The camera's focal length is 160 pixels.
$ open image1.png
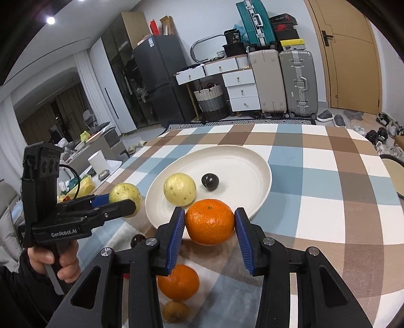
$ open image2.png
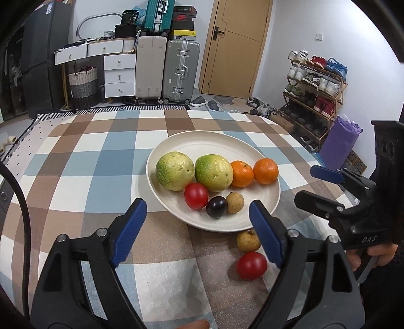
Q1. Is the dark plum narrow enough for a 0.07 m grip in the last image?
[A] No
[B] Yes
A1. [B]

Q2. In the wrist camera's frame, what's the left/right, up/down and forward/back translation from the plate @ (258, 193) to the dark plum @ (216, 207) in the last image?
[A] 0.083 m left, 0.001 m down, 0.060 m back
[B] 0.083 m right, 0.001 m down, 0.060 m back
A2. [A]

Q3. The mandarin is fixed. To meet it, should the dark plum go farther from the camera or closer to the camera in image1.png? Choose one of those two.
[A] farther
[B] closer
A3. [B]

